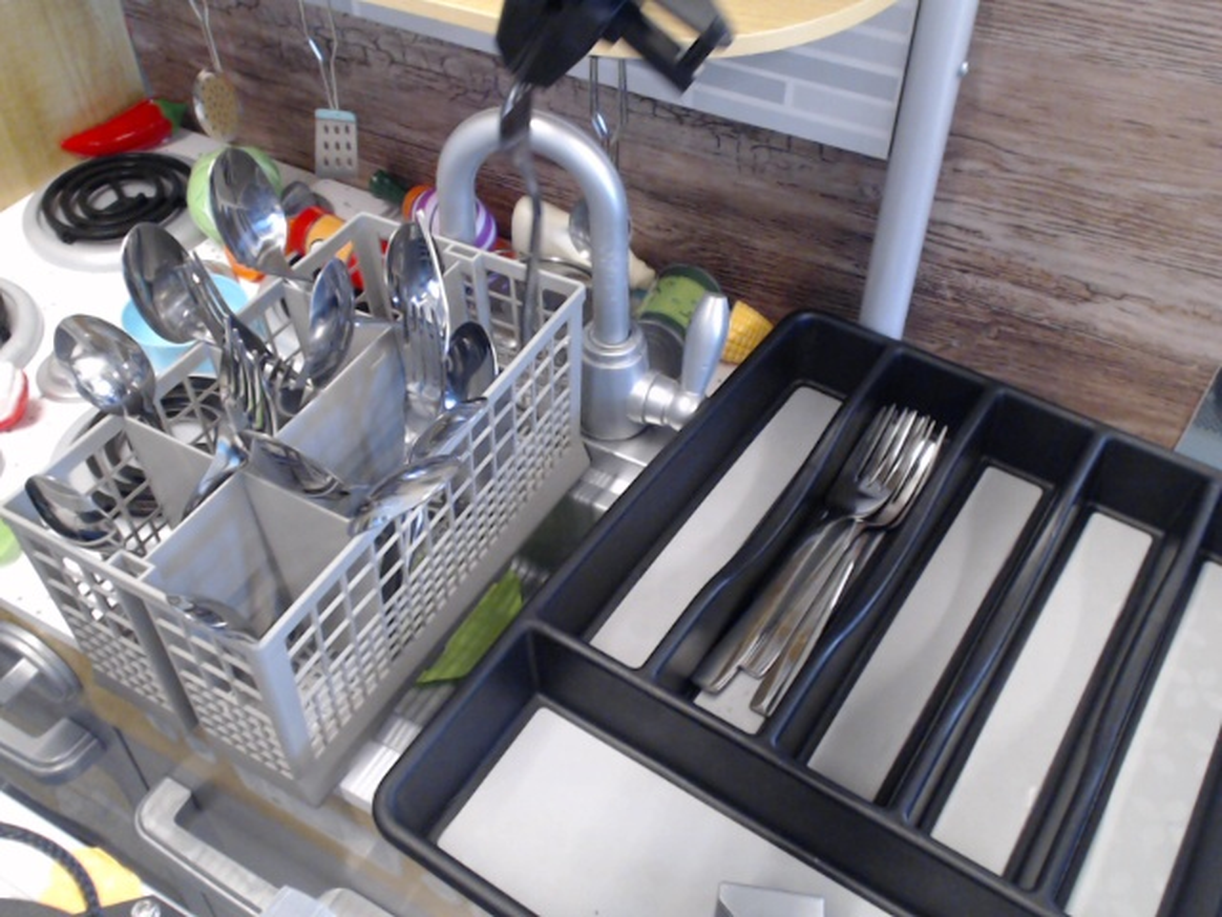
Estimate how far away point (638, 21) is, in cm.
38.7
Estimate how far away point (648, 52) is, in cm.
39.2
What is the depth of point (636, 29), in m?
0.388
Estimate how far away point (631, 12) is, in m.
0.387
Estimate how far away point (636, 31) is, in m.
0.389
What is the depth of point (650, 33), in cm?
38.8
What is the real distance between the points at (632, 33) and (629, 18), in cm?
0.5
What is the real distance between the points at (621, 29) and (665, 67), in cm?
1.9
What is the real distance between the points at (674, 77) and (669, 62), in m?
0.006
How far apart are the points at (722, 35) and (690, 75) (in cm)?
1.9
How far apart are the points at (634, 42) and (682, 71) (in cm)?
1.9
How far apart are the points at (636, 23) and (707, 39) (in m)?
0.027
